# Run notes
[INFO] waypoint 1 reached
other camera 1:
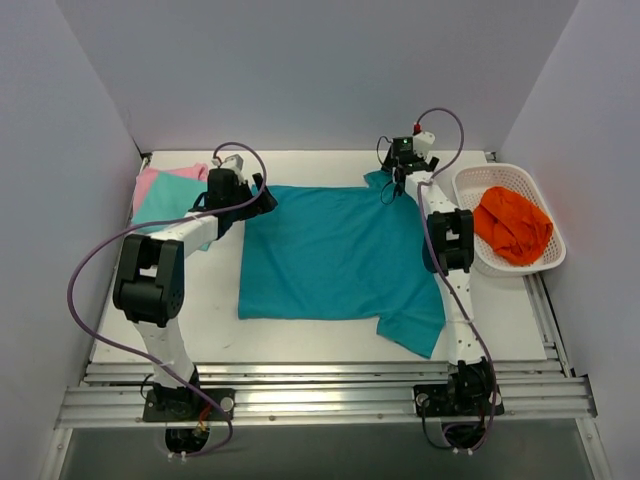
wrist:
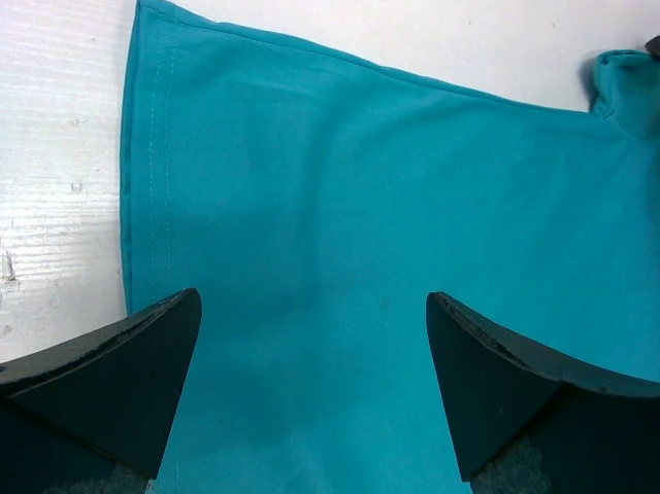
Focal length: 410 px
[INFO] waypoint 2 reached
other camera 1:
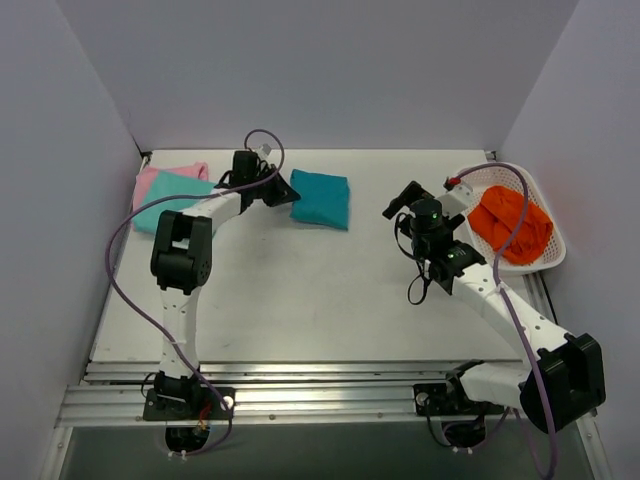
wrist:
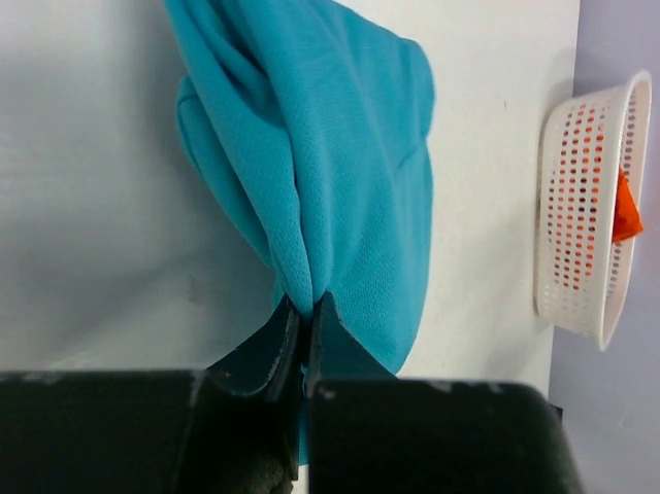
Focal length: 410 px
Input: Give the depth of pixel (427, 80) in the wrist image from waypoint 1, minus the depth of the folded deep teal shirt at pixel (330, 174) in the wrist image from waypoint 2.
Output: 128 mm.
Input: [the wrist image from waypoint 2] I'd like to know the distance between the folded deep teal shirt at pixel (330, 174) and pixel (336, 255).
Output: 30 mm.
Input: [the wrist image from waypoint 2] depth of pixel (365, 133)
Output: 168 mm.
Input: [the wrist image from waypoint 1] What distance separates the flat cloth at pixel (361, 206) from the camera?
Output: 248 mm.
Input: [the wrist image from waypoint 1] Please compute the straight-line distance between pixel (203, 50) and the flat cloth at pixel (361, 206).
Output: 121 mm.
